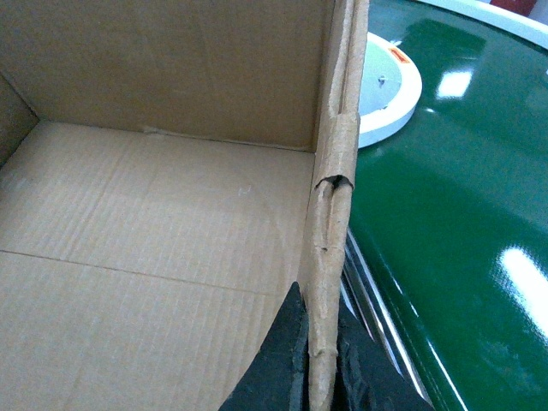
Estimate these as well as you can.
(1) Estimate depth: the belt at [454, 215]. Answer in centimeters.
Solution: 52.1cm
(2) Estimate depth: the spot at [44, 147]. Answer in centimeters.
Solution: 33.0cm
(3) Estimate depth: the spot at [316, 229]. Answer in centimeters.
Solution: 8.7cm
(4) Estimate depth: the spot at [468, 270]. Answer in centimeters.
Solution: 45.5cm
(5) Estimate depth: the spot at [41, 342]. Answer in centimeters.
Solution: 23.7cm
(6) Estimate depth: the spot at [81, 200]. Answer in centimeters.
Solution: 29.7cm
